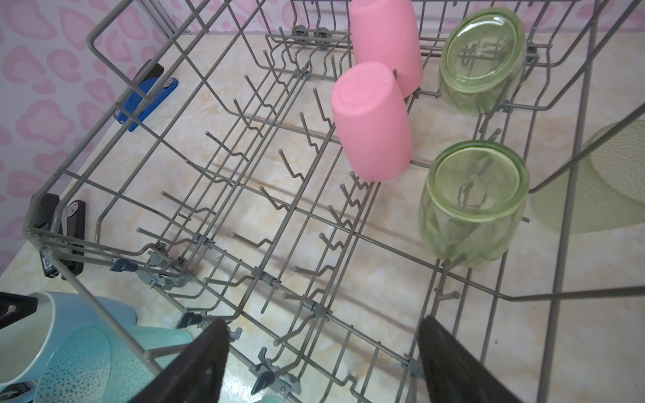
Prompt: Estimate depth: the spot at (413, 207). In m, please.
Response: 0.299 meters.

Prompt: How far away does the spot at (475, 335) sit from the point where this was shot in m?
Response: 0.235 meters.

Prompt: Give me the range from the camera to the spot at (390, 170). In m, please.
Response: 0.255 meters.

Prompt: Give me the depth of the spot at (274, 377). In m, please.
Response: 0.168 meters.

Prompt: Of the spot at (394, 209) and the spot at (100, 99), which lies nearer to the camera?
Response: The spot at (394, 209).

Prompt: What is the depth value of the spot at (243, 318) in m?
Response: 0.295 meters.

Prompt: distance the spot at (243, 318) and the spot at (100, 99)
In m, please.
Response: 0.664 meters.

